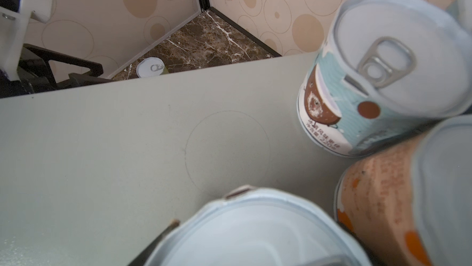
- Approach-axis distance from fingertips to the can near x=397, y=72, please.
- 0.9 in.
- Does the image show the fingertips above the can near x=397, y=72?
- Nope.
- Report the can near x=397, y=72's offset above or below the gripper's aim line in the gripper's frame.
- 2.9 in up.
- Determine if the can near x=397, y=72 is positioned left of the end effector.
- Nope.
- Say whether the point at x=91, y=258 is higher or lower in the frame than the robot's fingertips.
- Lower.
